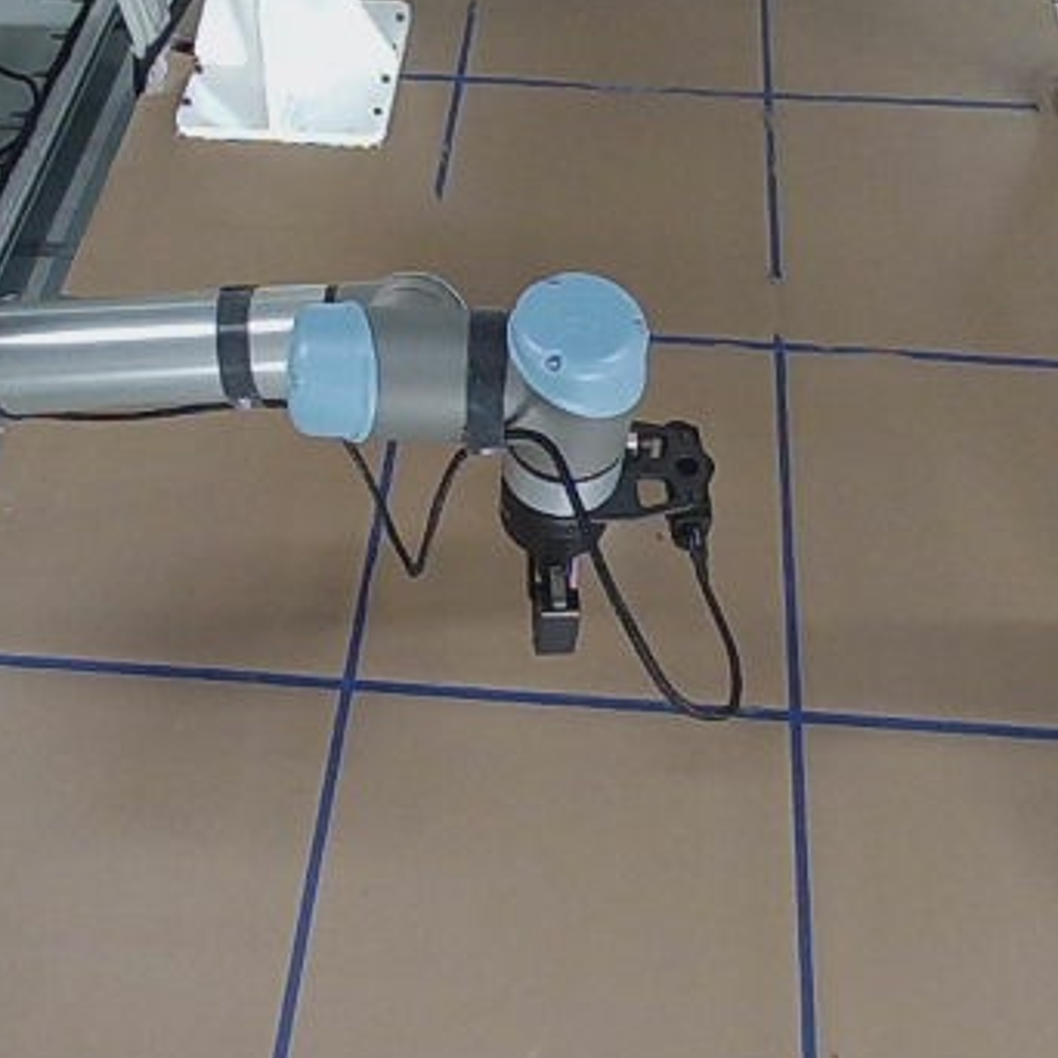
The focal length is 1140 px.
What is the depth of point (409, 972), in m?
0.892
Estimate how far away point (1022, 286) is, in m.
1.287
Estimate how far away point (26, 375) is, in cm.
71.9
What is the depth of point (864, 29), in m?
1.548
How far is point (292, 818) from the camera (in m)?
0.960
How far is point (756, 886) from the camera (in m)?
0.929
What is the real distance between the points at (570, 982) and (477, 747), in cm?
19.7
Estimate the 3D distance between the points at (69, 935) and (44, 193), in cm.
186.6
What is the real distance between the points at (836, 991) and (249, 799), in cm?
49.9
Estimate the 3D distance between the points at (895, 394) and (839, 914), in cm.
51.6
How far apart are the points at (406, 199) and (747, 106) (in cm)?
45.1
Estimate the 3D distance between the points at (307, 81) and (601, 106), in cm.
36.9
